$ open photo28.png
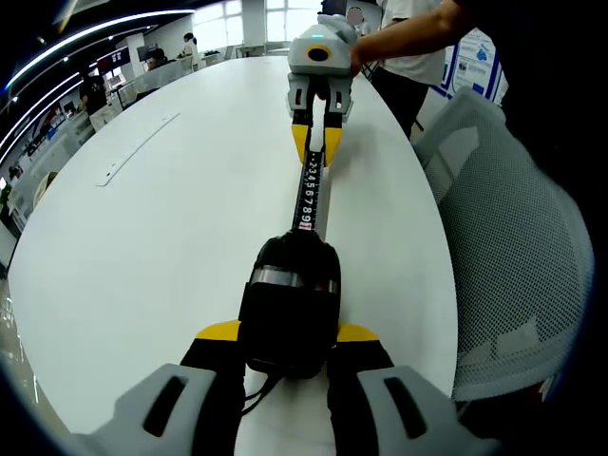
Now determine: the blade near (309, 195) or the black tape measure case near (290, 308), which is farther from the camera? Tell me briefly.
The blade.
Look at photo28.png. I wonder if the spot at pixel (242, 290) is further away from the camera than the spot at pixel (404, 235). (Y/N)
N
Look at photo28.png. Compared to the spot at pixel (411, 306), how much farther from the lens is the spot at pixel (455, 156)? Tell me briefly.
38.7 inches.
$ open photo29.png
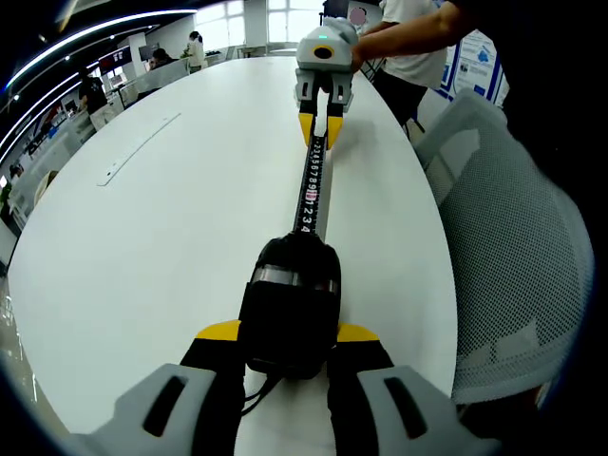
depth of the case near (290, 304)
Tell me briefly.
It's roughly 3.6 inches from the lens.
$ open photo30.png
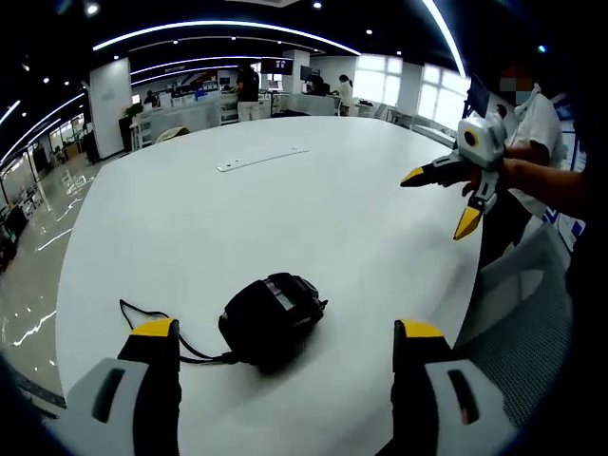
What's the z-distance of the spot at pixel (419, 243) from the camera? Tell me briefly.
The camera is 12.2 inches from the spot at pixel (419, 243).
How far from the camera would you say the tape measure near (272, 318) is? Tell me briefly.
Close to 5.2 inches.
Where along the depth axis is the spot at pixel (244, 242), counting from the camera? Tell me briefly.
Somewhere near 11.4 inches.
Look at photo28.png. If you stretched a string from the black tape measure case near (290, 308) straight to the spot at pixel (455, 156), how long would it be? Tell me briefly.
That's roughly 70.4 inches.
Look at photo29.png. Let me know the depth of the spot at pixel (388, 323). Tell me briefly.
Close to 6.0 inches.
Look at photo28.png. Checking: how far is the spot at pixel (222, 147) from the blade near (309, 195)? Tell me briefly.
Estimated: 7.6 inches.
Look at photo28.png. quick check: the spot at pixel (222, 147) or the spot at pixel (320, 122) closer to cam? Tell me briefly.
The spot at pixel (222, 147) is closer to the camera.
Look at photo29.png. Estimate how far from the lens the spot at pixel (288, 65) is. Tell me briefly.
35.4 inches.
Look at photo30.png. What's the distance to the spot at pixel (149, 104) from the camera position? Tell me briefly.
The camera is 133.7 inches from the spot at pixel (149, 104).
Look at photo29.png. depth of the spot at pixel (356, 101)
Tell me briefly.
Approximately 18.7 inches.
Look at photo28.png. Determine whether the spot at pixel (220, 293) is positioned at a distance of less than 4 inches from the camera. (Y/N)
N
